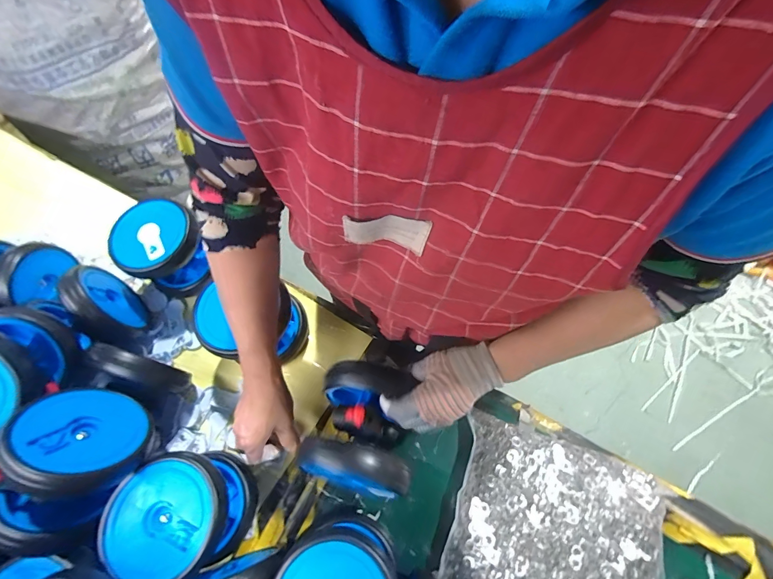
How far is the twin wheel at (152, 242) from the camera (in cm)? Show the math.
Opposite edges: (107, 251), (204, 251)
Physical size ≈ 16.1 cm
Size in pixels = 204 − 107 = 97 px
Focal length ≈ 350 px
Distance = focal length × physical size ÷ size in pixels = 350 × 16.1 ÷ 97 = 58.1 cm
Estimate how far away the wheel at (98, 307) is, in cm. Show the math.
Opposite edges: (65, 273), (138, 336)
Physical size ≈ 15.1 cm
Size in pixels = √((138 − 65)² + (336 − 273)²) = 96 px
Distance = focal length × physical size ÷ size in pixels = 350 × 15.1 ÷ 96 = 55.1 cm
